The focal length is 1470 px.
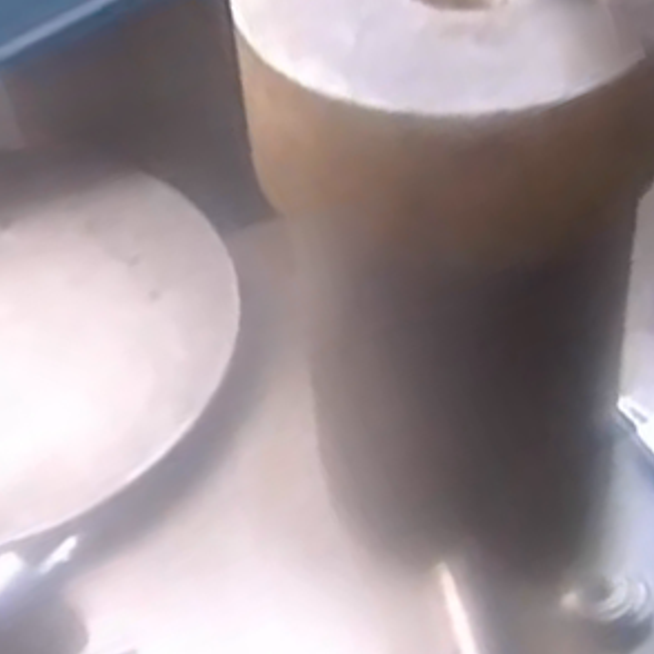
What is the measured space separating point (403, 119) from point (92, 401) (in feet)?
0.913

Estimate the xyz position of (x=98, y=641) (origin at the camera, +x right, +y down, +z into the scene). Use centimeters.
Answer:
(-9.1, 12.6, 59.8)

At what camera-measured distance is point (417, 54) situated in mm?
457

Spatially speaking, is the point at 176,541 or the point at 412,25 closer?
the point at 412,25

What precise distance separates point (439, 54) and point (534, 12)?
0.037m

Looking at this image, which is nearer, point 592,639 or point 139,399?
point 592,639

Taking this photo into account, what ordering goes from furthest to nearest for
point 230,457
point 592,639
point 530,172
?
1. point 230,457
2. point 592,639
3. point 530,172

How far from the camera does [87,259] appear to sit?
0.730m

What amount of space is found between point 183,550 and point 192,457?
4.3cm

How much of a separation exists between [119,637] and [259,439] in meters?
0.112

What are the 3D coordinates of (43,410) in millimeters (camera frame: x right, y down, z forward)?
(-125, 37, 665)

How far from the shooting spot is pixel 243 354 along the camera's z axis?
678 millimetres

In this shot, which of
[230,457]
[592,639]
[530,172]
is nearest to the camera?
[530,172]

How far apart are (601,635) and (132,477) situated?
0.208 metres

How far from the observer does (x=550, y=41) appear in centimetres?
45.8

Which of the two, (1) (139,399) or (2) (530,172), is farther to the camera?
(1) (139,399)

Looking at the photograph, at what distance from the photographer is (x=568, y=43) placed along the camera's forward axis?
45.7cm

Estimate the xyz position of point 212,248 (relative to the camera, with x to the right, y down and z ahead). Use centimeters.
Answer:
(-5.5, -3.8, 71.9)

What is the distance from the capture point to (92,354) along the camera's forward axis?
2.250 feet

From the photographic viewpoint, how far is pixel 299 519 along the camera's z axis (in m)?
0.651

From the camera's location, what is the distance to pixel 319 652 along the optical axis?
24.08 inches

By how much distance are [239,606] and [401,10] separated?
27.1 cm

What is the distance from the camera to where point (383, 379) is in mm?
531
